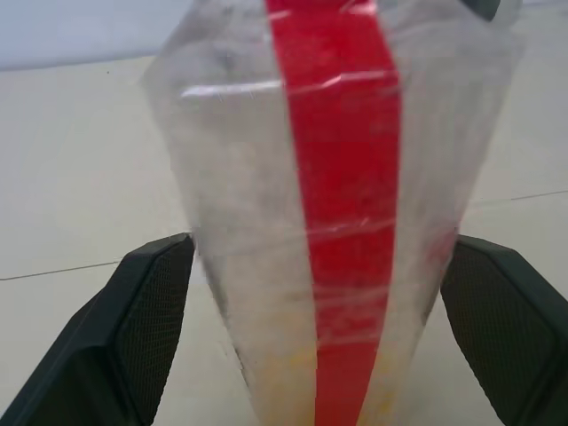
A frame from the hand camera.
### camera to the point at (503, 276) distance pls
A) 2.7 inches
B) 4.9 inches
A)

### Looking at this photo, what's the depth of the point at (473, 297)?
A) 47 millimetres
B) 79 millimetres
B)

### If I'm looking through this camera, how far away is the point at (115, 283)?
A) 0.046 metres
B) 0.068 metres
B)

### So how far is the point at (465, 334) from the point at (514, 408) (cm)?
1.9 centimetres

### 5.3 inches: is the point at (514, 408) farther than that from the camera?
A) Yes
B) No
B)

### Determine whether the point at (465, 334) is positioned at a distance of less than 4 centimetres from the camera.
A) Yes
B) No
B)

